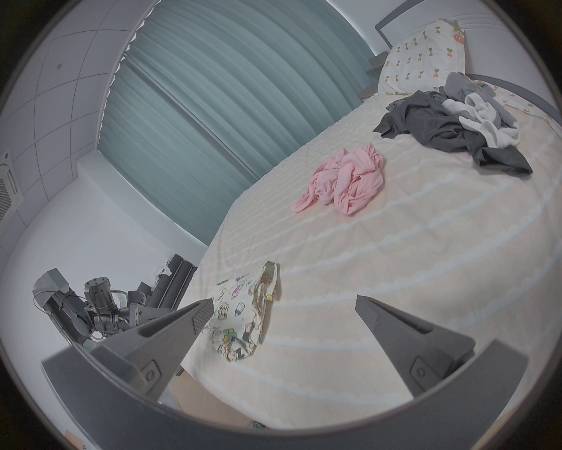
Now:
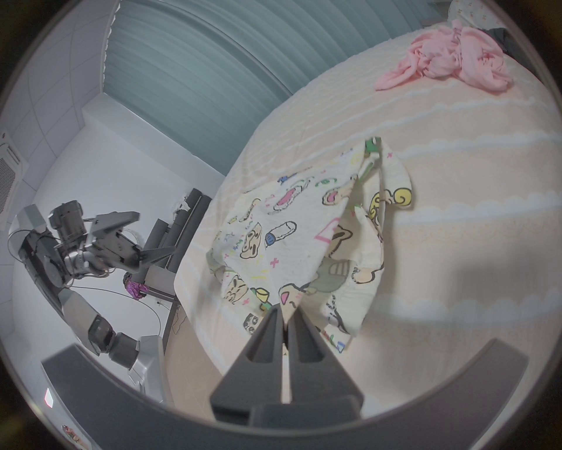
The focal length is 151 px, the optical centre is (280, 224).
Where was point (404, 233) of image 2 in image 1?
[272, 311]
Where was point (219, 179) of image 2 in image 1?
[199, 247]
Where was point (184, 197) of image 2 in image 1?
[166, 262]
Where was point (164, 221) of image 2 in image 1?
[148, 285]
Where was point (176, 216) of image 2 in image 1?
[158, 279]
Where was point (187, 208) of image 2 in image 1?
[169, 273]
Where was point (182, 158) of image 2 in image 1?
[165, 226]
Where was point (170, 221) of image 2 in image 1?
[152, 284]
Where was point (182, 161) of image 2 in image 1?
[165, 229]
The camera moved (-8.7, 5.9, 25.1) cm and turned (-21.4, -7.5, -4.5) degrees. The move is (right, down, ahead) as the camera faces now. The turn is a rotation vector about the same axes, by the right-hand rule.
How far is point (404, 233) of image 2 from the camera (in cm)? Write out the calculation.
Same point in image 1: (272, 311)
Lens distortion: too large to triangulate
Depth ~ 10.4 cm
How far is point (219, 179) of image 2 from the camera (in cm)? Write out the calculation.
Same point in image 1: (199, 247)
Lens distortion: too large to triangulate
Depth ~ 223.5 cm
